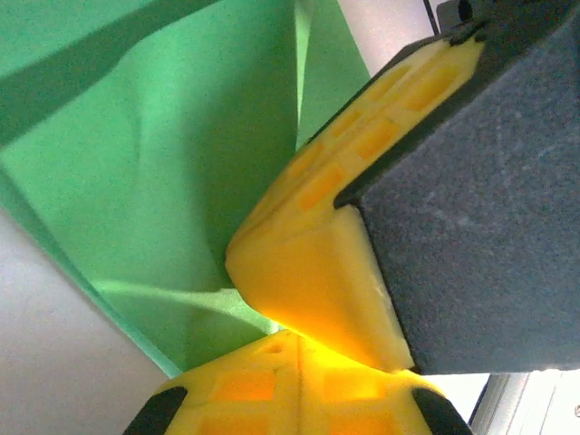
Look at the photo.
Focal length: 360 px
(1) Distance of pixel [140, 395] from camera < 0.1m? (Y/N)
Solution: Y
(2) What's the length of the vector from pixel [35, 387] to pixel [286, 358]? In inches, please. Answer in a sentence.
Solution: Measured point to point, pixel [35, 387] and pixel [286, 358] are 1.8in apart.
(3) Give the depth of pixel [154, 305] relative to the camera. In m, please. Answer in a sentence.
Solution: From the lens, pixel [154, 305] is about 0.075m away.
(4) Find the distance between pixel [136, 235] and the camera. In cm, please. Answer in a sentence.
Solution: From where the picture was taken, pixel [136, 235] is about 7.2cm away.
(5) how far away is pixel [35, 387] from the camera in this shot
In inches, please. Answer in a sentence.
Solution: The range from the camera to pixel [35, 387] is 2.5in.
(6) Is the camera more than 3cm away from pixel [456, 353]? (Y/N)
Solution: Y
